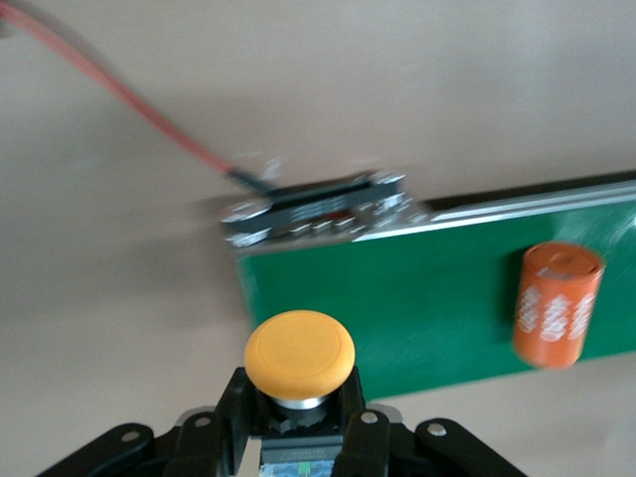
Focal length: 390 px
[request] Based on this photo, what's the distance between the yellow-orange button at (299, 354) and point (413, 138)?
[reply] About 21.4 cm
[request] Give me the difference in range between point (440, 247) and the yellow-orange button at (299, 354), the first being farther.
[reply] About 12.6 cm
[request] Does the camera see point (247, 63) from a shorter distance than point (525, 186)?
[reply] Yes
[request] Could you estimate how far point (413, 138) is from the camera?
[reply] About 29.3 cm
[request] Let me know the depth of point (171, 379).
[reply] About 36.2 cm
